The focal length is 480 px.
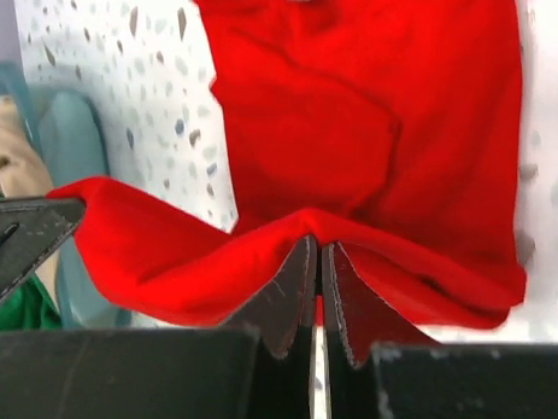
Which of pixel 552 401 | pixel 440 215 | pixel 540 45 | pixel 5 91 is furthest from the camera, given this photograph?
pixel 5 91

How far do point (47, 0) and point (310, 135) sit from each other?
16.35 inches

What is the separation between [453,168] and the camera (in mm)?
254

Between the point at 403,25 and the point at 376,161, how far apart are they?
0.262 ft

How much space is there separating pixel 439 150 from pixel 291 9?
130mm

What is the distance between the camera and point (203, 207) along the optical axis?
443 millimetres

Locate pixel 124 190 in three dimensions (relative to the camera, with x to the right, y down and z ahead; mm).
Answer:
(-85, -11, 271)

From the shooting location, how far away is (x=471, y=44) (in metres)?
0.233

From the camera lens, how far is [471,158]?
25.0 centimetres

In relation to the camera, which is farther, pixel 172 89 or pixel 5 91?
pixel 5 91

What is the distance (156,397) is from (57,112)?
21.08 inches

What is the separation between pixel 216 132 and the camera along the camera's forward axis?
40.4cm

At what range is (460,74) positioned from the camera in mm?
240

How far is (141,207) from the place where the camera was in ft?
0.865

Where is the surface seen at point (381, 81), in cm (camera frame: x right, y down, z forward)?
(6.1, -7.6, 27.4)

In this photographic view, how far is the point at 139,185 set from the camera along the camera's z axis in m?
0.511

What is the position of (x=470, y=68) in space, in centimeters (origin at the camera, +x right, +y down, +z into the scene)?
(10.0, -7.4, 23.6)

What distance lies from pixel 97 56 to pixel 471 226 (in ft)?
1.395

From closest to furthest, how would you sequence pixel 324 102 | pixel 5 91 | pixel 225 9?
1. pixel 324 102
2. pixel 225 9
3. pixel 5 91

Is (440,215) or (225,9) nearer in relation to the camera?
(440,215)

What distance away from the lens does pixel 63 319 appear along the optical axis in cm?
52.3

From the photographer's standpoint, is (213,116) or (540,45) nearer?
(540,45)

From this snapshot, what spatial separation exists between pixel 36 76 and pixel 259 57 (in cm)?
42.1
